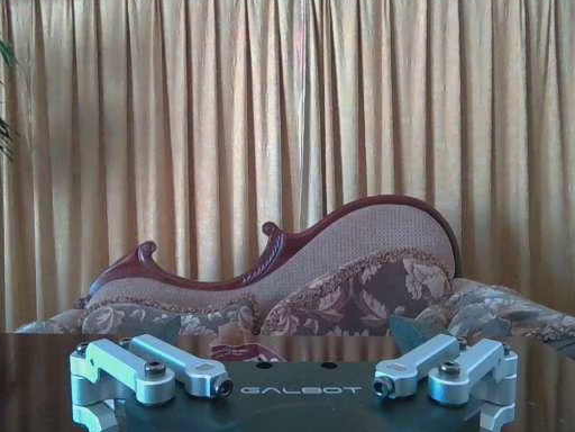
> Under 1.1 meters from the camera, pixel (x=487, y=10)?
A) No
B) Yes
A
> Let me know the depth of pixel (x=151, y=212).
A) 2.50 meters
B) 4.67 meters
A
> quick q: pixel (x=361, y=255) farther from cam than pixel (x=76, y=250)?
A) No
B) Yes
A
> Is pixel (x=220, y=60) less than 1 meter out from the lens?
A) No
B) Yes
A
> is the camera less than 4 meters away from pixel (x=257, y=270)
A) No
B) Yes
B
